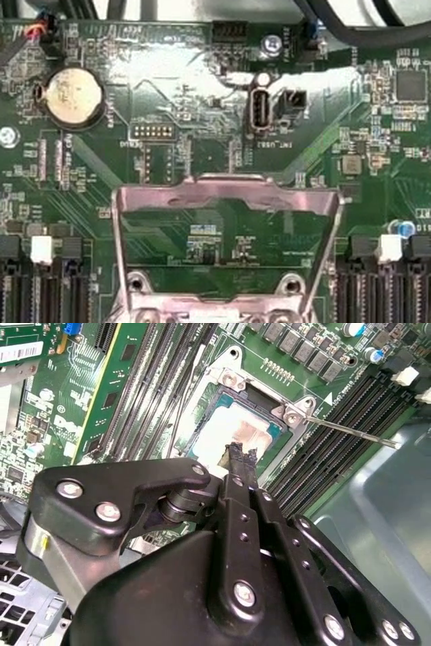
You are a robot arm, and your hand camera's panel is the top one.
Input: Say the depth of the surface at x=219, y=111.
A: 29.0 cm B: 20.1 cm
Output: B
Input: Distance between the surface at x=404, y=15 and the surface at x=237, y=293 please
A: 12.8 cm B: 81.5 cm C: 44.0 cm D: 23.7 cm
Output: A
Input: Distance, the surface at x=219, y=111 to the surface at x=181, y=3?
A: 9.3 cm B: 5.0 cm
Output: B
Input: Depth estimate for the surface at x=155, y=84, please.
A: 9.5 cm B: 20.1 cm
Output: B
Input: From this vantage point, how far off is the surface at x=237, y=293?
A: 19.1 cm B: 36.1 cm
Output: A
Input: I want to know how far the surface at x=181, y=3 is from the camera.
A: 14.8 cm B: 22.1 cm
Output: B
